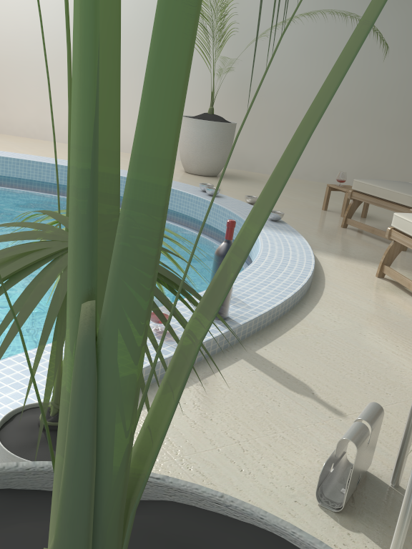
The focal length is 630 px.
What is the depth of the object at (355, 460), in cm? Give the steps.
Opposite edges: (382, 407), (321, 506)
True size ≈ 32.9 cm
Apparent size = √((382 − 321)² + (506 − 407)²) = 116 px
Distance = focal length × true size / apparent size = 630 × 32.9 / 116 = 178.7 cm
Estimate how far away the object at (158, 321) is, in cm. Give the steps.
Opposite edges: (161, 308), (157, 337)
True size ≈ 11.9 cm
Apparent size = √((161 − 157)² + (337 − 308)²) = 29 px
Distance = focal length × true size / apparent size = 630 × 11.9 / 29 = 258.5 cm
